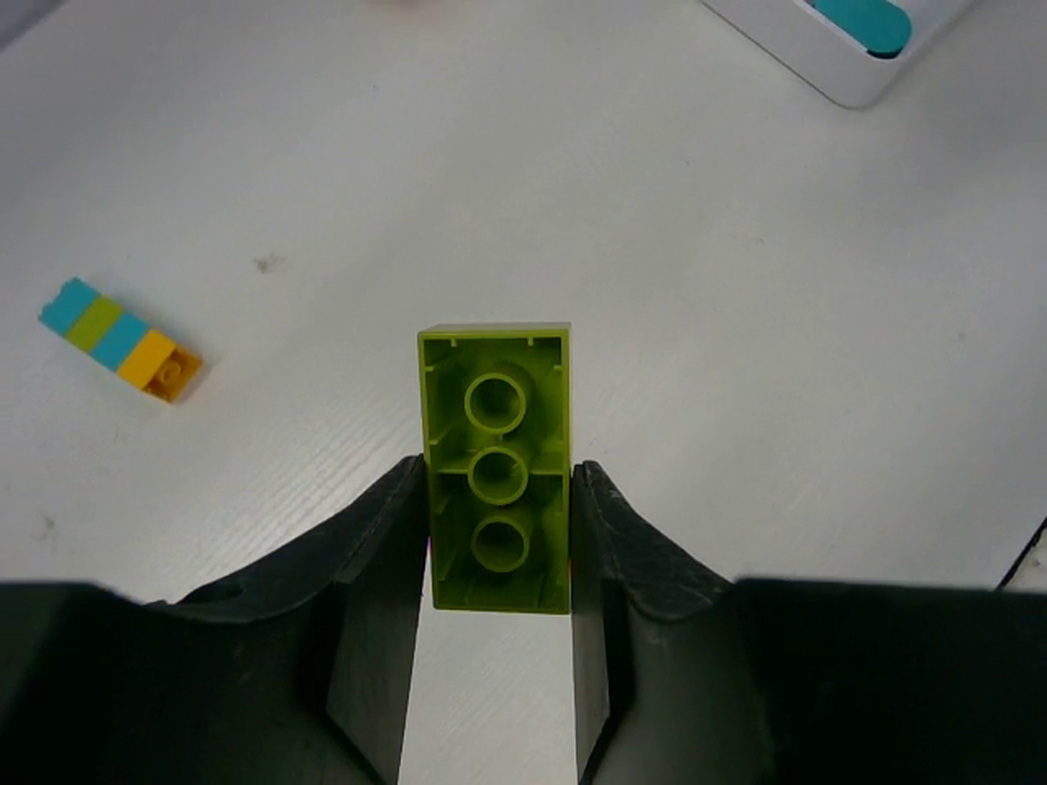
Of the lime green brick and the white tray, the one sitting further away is the white tray.
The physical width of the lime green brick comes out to 3cm.
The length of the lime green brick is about 6cm.
